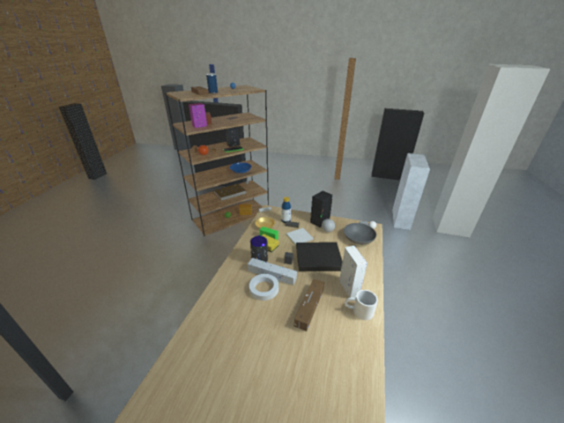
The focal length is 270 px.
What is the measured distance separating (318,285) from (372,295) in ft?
0.634

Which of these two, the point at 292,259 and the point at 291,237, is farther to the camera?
the point at 291,237

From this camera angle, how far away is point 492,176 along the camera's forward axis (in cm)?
204.7

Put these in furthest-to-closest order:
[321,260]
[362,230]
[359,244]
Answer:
1. [362,230]
2. [359,244]
3. [321,260]

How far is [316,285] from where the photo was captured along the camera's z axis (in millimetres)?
1035

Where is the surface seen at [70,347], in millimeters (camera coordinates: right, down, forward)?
(-1159, 745, 1501)

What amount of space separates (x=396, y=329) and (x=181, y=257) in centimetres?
156.0

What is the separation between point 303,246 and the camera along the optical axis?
124.8cm

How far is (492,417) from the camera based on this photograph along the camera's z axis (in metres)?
1.241

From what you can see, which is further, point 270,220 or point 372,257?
point 270,220

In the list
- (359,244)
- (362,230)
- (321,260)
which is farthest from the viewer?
(362,230)

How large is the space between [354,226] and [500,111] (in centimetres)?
139.0

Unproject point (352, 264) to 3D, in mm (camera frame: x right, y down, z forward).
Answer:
(250, 191, 981)

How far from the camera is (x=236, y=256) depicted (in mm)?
1228

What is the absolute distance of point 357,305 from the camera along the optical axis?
950 millimetres

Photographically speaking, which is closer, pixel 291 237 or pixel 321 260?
pixel 321 260

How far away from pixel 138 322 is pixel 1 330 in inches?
27.69

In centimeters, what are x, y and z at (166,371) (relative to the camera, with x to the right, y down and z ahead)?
(-34.2, 47.1, 80.9)

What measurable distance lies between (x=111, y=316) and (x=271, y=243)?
1.178 m

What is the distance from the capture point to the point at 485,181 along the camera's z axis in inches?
81.89

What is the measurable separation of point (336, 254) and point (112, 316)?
142.3 cm

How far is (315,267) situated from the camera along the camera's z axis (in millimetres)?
1141

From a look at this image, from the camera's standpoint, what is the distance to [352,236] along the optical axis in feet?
4.433
